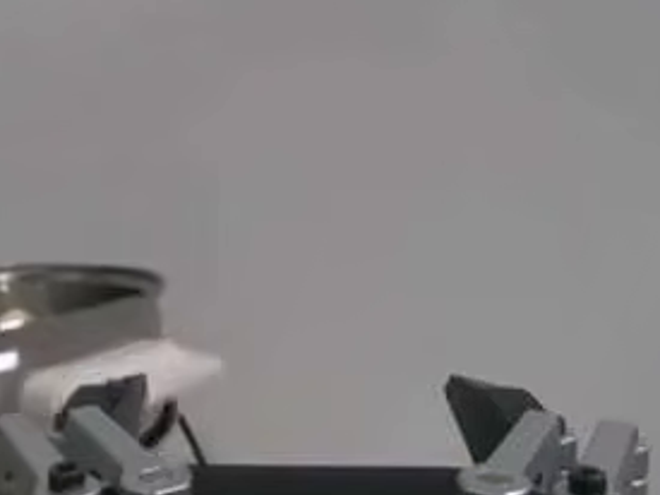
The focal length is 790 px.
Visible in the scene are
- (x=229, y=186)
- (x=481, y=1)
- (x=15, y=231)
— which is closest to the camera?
(x=481, y=1)

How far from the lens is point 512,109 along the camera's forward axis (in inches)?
22.66

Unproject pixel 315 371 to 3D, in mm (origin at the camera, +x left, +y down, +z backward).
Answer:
(14, 101, -655)

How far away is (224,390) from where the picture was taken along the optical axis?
0.683 metres

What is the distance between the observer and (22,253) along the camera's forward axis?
72.9 cm

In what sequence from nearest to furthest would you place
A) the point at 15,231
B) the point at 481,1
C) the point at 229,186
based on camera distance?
the point at 481,1 → the point at 229,186 → the point at 15,231

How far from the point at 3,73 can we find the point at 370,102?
0.361 meters

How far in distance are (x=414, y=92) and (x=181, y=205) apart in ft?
0.726

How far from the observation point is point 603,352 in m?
0.595

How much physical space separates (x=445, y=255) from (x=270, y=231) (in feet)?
0.472

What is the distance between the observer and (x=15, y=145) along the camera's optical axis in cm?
71.7

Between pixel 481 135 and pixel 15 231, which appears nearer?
pixel 481 135

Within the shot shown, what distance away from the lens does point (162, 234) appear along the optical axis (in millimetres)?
679

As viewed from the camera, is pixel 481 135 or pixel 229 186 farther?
pixel 229 186

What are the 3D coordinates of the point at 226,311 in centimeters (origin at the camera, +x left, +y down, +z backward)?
(9.0, 5.4, -67.3)

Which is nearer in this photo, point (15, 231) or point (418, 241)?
point (418, 241)

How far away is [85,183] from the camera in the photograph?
69.6 centimetres

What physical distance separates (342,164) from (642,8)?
23.8cm

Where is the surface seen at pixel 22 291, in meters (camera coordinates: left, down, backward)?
(0.199, 0.029, -0.494)

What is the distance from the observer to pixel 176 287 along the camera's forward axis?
2.243 ft

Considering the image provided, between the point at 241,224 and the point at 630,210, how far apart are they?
298 mm

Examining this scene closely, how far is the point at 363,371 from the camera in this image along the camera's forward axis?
64.5 centimetres

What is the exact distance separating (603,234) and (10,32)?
545mm
